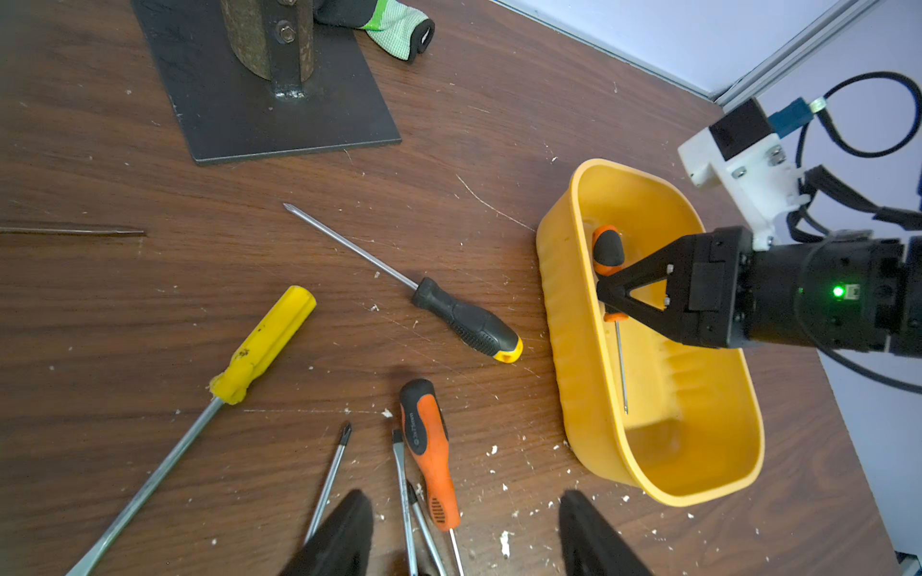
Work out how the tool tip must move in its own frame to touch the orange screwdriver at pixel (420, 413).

left 2.4 cm; down 5.1 cm; forward 8.5 cm

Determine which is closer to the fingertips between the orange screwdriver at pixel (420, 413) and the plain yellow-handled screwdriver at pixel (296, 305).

orange screwdriver

